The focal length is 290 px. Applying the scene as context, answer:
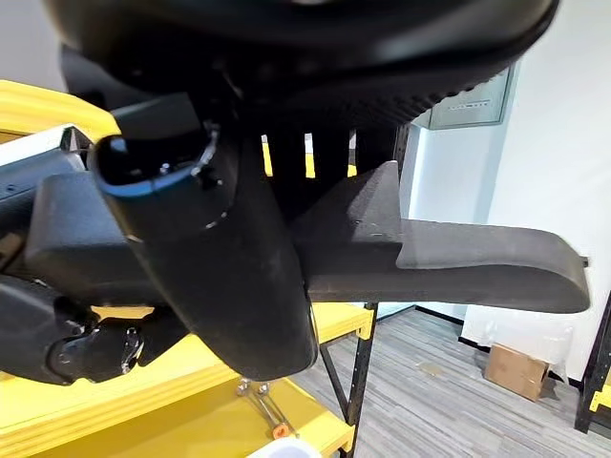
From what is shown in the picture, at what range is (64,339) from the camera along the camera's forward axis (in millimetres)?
108

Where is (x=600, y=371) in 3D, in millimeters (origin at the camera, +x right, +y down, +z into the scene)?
(1315, 594, 1255)

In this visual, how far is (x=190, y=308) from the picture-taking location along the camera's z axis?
2.59 inches

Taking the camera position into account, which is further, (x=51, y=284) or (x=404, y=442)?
(x=404, y=442)

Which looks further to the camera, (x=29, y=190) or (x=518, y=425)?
(x=518, y=425)

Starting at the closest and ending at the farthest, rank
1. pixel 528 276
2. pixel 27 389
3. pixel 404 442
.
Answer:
pixel 528 276, pixel 27 389, pixel 404 442

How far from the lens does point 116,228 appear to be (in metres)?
0.081

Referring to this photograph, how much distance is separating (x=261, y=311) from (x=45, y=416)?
41.3cm

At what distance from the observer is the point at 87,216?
0.084 metres

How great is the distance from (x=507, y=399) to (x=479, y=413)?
0.266 m

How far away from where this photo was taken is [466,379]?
1.703 m

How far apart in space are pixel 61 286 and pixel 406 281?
0.351 feet

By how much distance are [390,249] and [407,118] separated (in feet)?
0.112

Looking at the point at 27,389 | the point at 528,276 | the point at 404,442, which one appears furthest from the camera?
the point at 404,442

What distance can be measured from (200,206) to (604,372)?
1.896 metres

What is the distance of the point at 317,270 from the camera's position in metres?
0.084

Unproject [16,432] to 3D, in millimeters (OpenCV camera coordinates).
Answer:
(-304, 206, 295)

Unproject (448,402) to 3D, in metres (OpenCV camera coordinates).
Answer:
(0.733, 0.841, 1.475)

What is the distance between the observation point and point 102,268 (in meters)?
0.085

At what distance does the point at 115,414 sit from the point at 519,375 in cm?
197.7

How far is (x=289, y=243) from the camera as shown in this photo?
0.070 meters

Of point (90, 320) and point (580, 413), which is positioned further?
point (580, 413)

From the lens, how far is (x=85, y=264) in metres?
0.084
